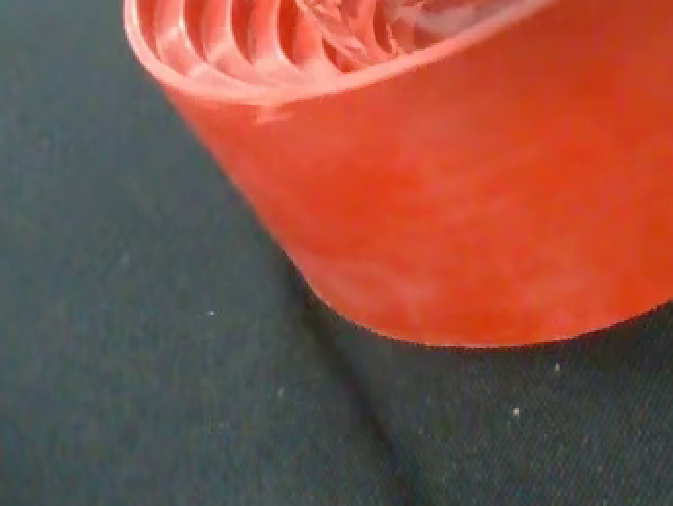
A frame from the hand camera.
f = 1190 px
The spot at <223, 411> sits 181 millimetres from the camera.
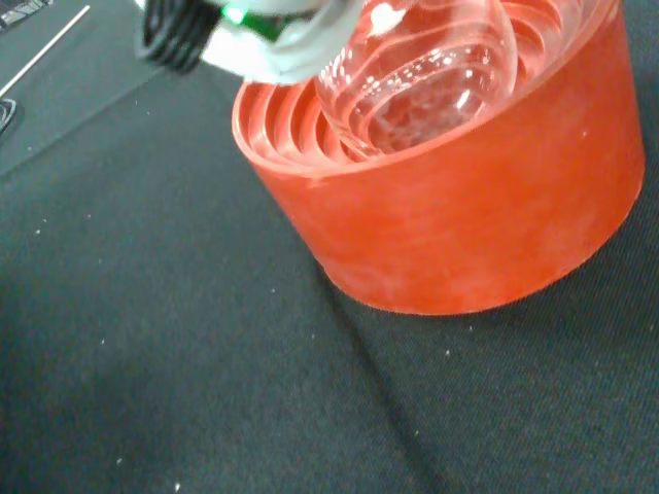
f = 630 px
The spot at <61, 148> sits 339 millimetres from the camera.
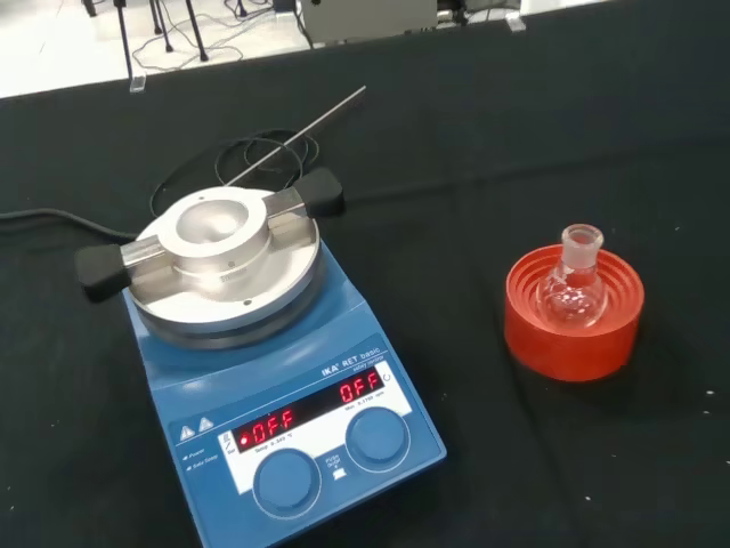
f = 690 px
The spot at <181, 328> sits 469 millimetres from the camera.
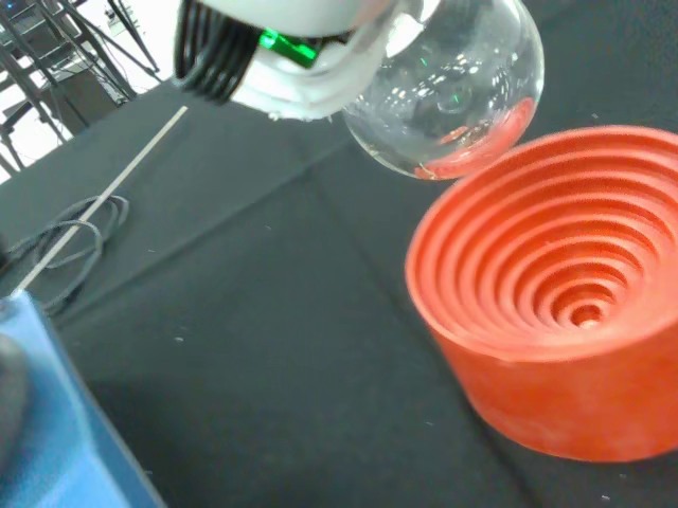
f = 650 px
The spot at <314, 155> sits 404 millimetres from the camera.
